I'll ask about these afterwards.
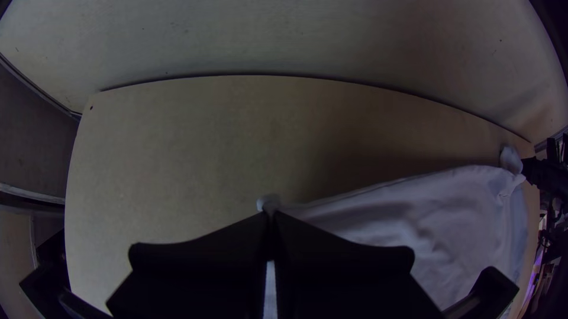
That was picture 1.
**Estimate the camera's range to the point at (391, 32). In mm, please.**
152

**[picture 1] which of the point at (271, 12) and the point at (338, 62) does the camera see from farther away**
point at (338, 62)

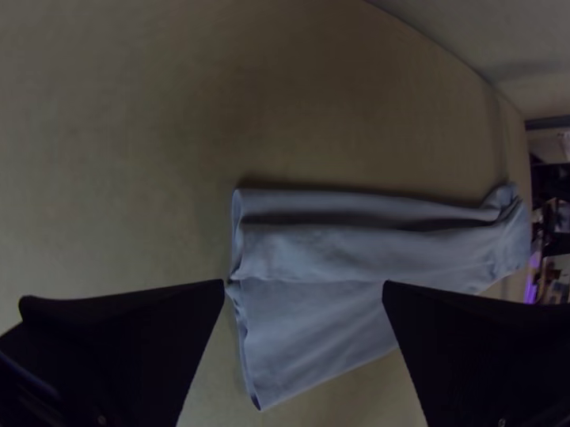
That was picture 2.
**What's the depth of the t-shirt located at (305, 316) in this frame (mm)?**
223

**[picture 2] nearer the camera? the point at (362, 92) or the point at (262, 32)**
point at (262, 32)

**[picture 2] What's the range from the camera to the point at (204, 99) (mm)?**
183

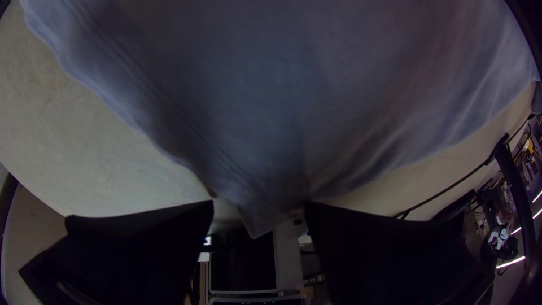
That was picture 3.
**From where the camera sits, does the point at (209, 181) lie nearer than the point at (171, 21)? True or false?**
False.

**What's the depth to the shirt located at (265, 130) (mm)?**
76

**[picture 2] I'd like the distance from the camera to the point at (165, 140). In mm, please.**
173

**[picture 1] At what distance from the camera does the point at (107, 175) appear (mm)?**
195

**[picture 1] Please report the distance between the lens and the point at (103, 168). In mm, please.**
198

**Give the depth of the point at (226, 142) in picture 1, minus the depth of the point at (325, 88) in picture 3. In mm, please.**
140

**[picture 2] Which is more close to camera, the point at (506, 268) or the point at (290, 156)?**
point at (290, 156)

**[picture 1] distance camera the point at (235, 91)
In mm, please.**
219

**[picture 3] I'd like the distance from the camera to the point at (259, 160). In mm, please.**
87

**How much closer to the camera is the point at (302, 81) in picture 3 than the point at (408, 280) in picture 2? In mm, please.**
223

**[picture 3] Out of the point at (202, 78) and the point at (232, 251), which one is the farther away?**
point at (232, 251)

